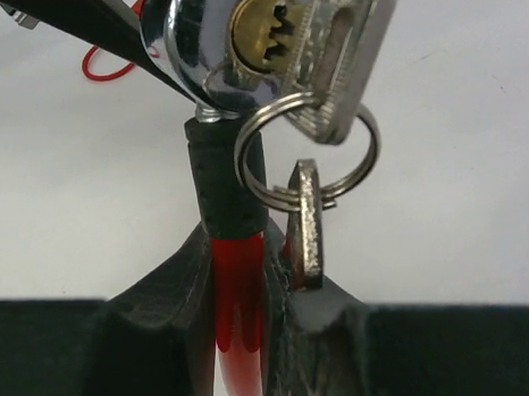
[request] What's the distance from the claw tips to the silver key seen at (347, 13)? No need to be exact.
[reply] ~9 centimetres
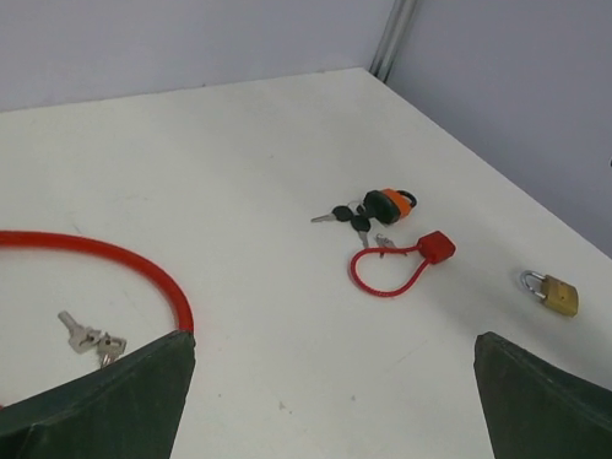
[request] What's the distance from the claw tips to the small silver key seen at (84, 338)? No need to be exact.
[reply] ~28 centimetres
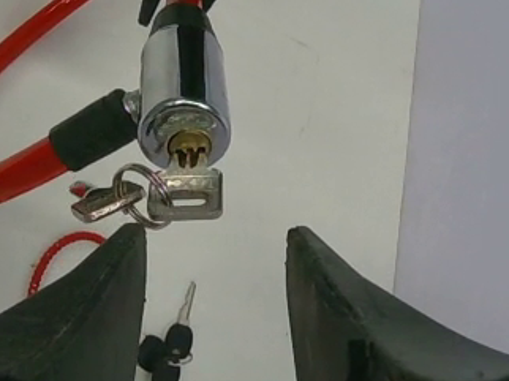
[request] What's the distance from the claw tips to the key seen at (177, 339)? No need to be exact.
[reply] ~30 centimetres
